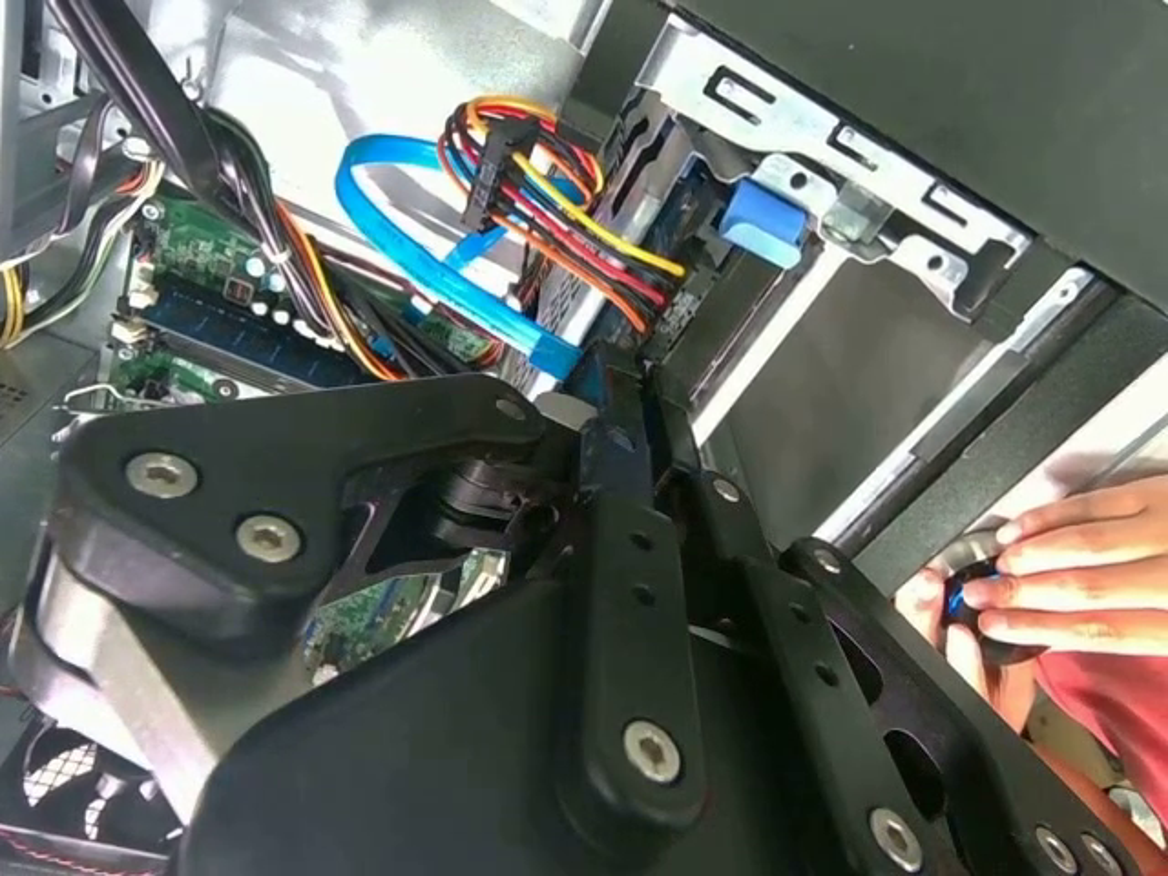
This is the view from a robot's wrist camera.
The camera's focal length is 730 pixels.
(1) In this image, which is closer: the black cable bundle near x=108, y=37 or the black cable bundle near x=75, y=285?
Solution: black cable bundle near x=108, y=37
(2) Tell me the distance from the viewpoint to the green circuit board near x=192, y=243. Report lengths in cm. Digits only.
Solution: 29.5
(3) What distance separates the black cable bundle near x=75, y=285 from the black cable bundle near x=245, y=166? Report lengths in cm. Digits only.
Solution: 13.5
